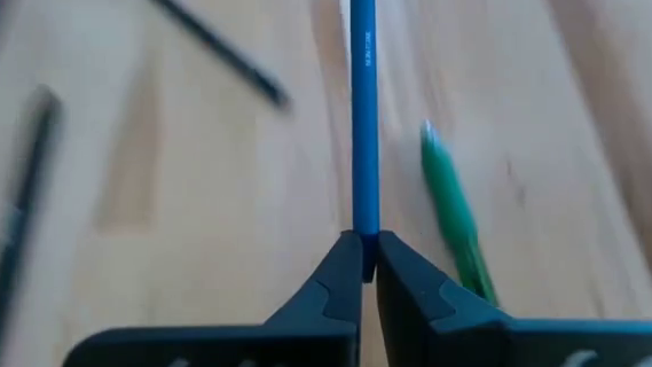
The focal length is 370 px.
1. I want to know how far the blue stick at (362, 115) is from the camera. Give it in centimetres.
11.1
2. Looking at this photo, what's the depth of the green pen at (454, 211) in centimetres?
12.6
3. nearer the camera? the point at (489, 215) or the point at (9, 96)
point at (489, 215)
4. Checking: how far is the point at (367, 226) from my camera right now in centimetres?
10.3
5. Depth reading at the point at (547, 53) in centimetres?
14.6
6. I want to know how far the blue stick at (362, 115) is from the point at (386, 82). Give it in centimetres.
5.6
